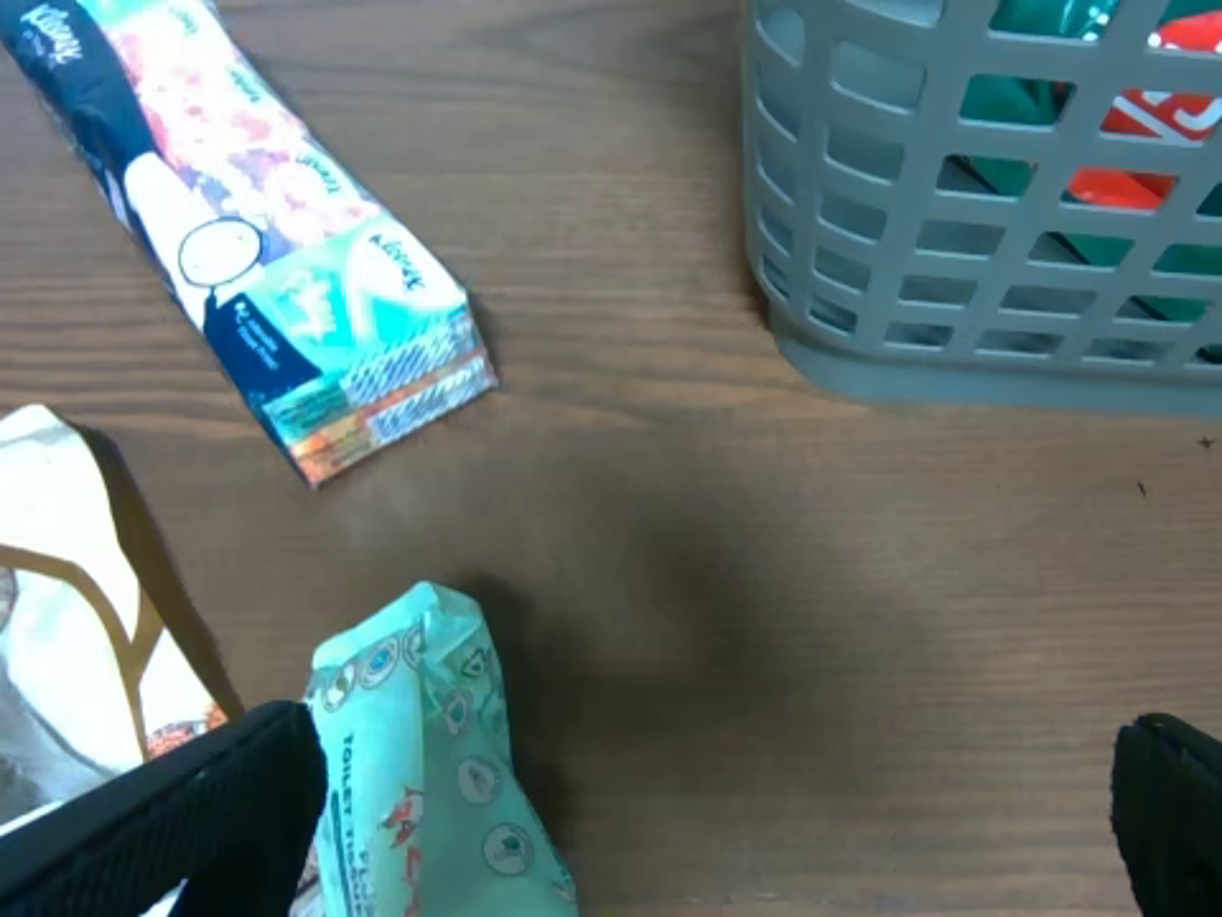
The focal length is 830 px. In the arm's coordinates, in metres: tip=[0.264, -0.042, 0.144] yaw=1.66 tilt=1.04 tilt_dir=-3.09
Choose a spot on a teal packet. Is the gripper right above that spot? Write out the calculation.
Teal packet: at (434, 839)
Going straight down, the gripper lands at: (673, 897)
Offset right in the picture ≈ -0.056 m
Offset up in the picture ≈ 0.007 m
Picture right, in the arm's axes = (cos(yaw), sin(yaw)) = (cos(1.66), sin(1.66)) = (-0.089, 0.996)
Picture up, in the arm's axes = (-sin(yaw), cos(yaw)) = (-0.996, -0.089)
Move = offset right × picture right + offset up × picture up = -0.056 × (-0.089, 0.996) + 0.007 × (-0.996, -0.089) = (-0.002, -0.056) m
Goal = tip + move = (0.264, -0.042) + (-0.002, -0.056) = (0.262, -0.098) m
Length of the move = √((-0.002)² + (-0.056)²) = 0.056 m
Lined up (within 0.02 m)? 0.056 ≥ 0.02, so no
